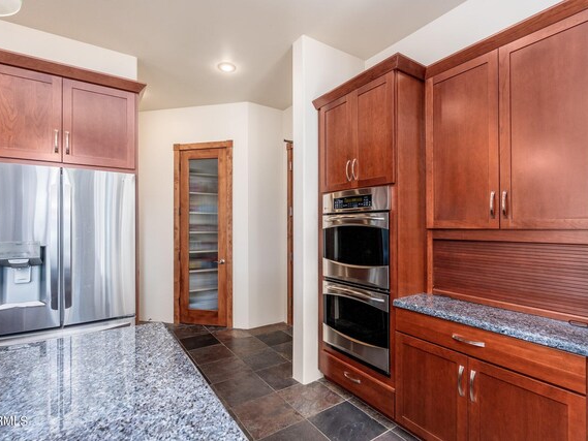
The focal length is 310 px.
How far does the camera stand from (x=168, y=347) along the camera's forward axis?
1040mm

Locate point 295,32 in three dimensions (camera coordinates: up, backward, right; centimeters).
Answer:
(157, -257, 1)

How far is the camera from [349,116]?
7.93 ft

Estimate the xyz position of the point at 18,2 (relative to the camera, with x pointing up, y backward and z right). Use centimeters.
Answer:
(85, -117, -108)

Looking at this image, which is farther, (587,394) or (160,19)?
(160,19)

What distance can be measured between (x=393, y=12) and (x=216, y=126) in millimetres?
2550

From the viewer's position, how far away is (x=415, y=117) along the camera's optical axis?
85.7 inches

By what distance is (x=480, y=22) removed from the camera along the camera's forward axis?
2.19 m

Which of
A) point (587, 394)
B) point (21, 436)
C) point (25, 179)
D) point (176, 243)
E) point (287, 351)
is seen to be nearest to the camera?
point (21, 436)

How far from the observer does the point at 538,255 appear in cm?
180

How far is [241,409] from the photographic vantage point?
2296 millimetres

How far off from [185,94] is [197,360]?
10.1 ft

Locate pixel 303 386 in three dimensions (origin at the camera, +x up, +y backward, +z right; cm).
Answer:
(-141, -261, 8)

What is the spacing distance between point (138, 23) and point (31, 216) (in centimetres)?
166

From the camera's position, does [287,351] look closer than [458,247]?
No

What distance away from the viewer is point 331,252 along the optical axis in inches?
101

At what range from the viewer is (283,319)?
431cm

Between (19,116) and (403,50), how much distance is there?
119 inches

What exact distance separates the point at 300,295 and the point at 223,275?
172cm

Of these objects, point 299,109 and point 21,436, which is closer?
point 21,436

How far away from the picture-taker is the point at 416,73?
2.16 meters

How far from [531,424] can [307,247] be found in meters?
1.70

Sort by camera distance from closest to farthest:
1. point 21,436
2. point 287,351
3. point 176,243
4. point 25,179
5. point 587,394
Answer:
point 21,436 → point 587,394 → point 25,179 → point 287,351 → point 176,243
